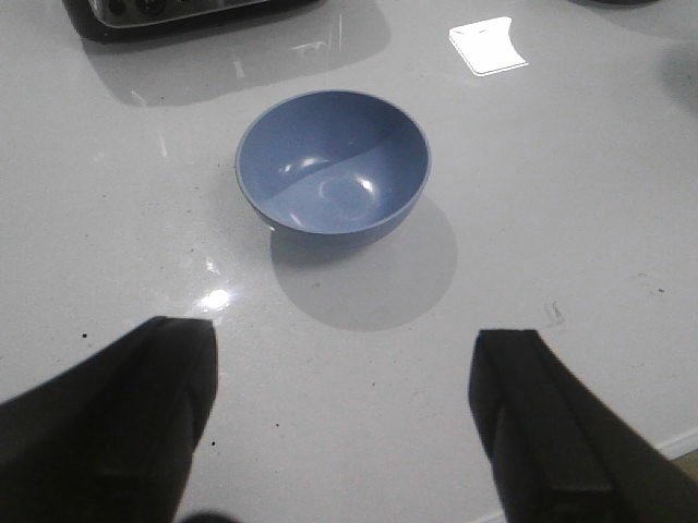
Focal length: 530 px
measured distance the surface at (x=206, y=224) to the surface at (x=146, y=265): 0.052 m
measured distance the surface at (x=25, y=123) to the surface at (x=495, y=182): 0.407 m
measured distance the surface at (x=177, y=111) to the surface at (x=636, y=58): 0.430 m
the surface at (x=25, y=123) camera depth: 0.474 m
